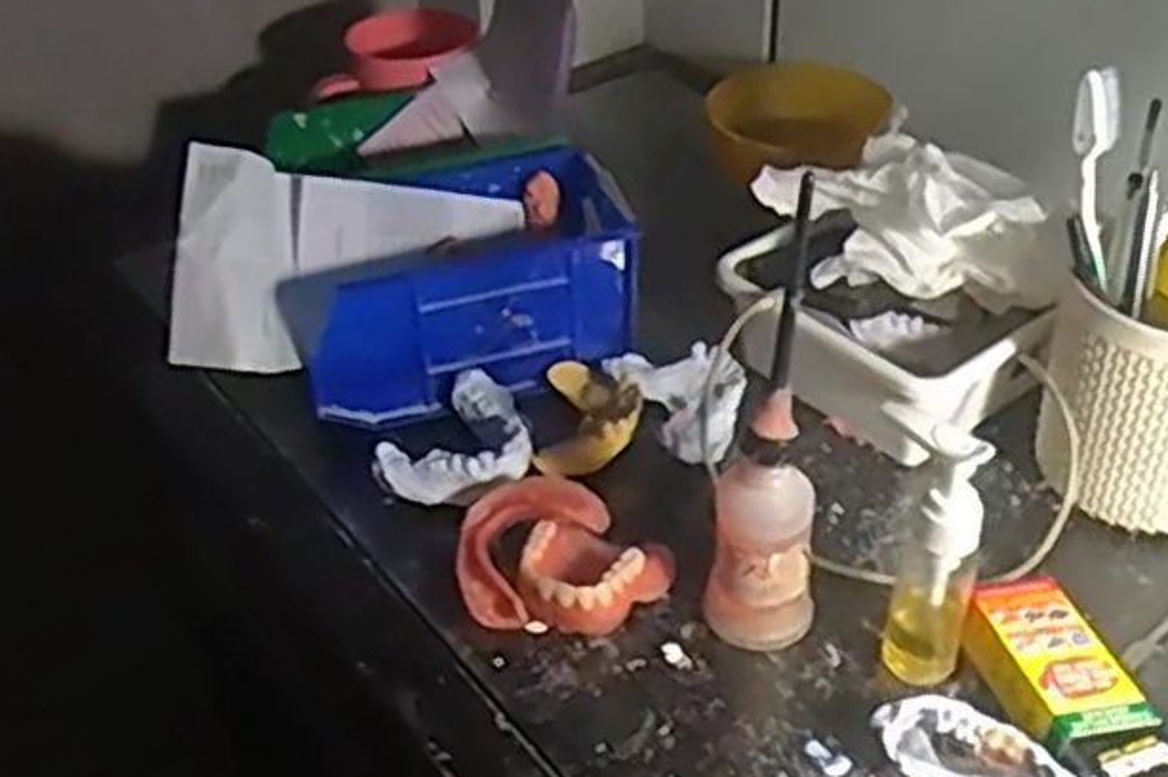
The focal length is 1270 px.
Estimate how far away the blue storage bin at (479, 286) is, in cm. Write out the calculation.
Edge pixels: (323, 298), (637, 298)
True span ~ 16.2 cm
Span in the image = 637 - 323 = 314 px
Distance = focal length * true span / span in the image = 1270 * 16.2 / 314 = 65.5 cm
